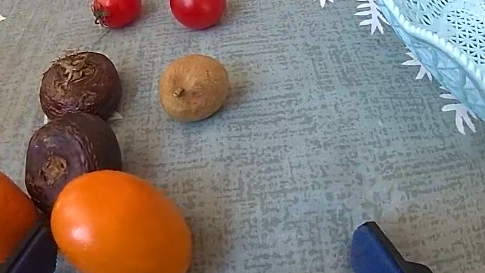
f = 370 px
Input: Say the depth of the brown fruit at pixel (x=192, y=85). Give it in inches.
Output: 5.4in
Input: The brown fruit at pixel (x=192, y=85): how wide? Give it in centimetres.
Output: 2.7cm
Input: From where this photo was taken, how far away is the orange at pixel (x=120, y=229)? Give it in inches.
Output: 3.7in
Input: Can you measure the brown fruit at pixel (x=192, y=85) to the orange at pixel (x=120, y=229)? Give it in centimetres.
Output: 6.4cm
